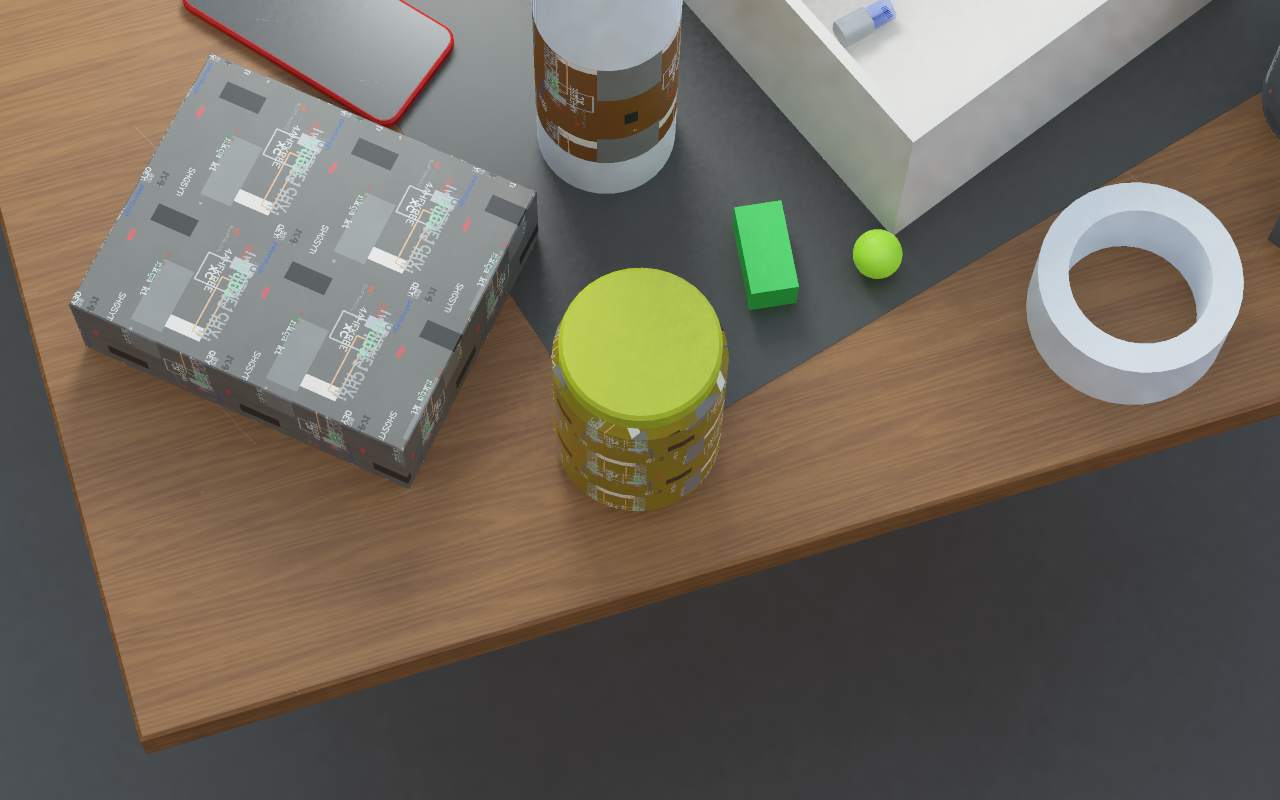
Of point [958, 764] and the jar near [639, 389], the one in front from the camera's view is the jar near [639, 389].
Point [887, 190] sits 1.68 m from the camera.
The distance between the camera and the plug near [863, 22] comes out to 1.75 m.
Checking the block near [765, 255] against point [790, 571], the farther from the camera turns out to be point [790, 571].
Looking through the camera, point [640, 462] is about 1.59 m away.
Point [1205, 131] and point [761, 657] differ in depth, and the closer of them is point [1205, 131].
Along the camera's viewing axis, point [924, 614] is 2.32 m out.
